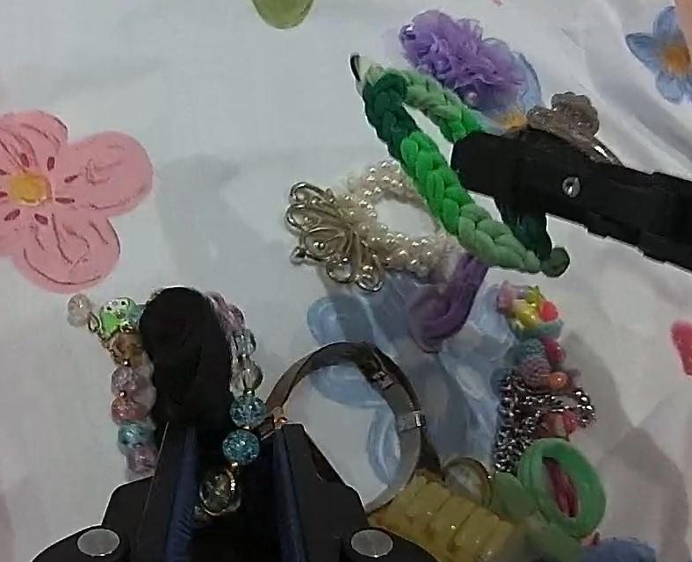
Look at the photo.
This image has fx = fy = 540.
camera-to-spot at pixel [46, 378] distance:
6 inches
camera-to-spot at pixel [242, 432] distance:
5 inches
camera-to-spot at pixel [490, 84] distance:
13 inches
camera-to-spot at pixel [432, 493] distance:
6 inches
